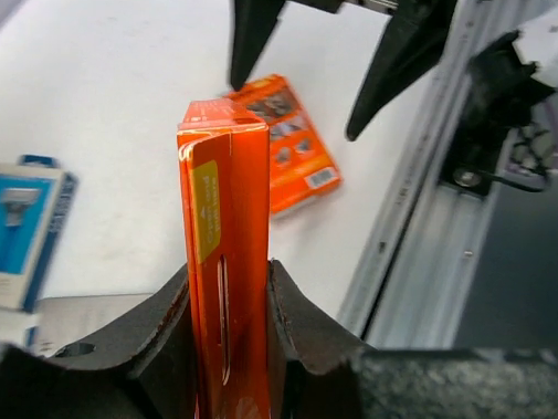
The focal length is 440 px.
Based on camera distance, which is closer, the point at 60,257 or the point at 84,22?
the point at 60,257

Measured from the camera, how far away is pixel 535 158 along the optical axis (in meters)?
0.590

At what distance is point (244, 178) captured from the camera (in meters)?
0.113

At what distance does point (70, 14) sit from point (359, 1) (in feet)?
2.098

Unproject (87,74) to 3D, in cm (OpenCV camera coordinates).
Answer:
(-30.4, -21.5, 67.5)

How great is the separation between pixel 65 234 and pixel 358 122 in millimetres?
462

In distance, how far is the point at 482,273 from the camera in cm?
54.2

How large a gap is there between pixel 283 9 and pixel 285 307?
25.5cm

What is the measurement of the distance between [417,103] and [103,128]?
46.3cm

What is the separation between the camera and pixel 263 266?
124 millimetres

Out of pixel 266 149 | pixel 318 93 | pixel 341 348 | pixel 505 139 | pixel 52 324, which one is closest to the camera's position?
pixel 341 348

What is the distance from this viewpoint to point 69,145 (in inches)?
24.50

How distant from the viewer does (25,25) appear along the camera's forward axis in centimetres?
72.0

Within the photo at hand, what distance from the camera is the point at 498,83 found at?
490mm

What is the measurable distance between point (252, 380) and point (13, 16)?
2.777 feet

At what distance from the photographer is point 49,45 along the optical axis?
2.298 feet

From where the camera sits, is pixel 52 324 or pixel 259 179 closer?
pixel 259 179

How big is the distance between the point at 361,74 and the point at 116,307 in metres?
0.479

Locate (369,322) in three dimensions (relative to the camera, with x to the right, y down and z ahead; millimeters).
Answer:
(108, 135, 524)

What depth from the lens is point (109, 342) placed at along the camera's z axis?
7.5cm

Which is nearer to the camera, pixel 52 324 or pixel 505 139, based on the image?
pixel 52 324

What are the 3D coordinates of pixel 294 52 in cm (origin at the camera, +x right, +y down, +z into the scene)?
(2.4, -24.5, 68.5)

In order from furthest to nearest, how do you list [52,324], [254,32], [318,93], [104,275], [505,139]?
1. [318,93]
2. [505,139]
3. [104,275]
4. [52,324]
5. [254,32]
